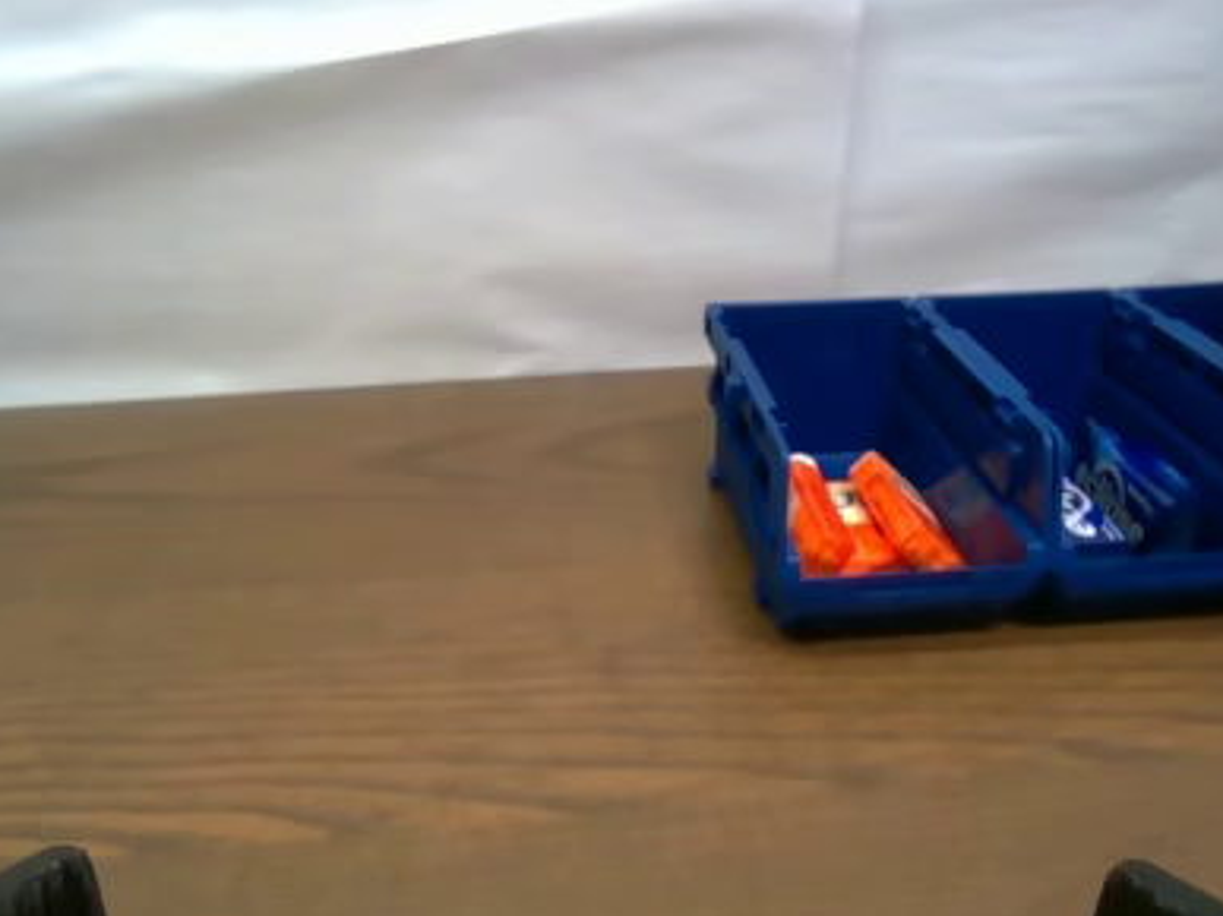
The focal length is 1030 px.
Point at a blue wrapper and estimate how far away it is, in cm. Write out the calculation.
Position in the image: (1142, 491)
Opposite edges: (1106, 517), (1164, 459)
Size in pixels = sqrt((1164 - 1106)^2 + (517 - 459)^2) = 82 px
True size ≈ 3.3 cm
Distance = focal length * true size / size in pixels = 1030 * 3.3 / 82 = 41.5 cm
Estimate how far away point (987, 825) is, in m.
0.315
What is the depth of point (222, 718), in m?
0.366
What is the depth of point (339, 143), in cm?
53.6
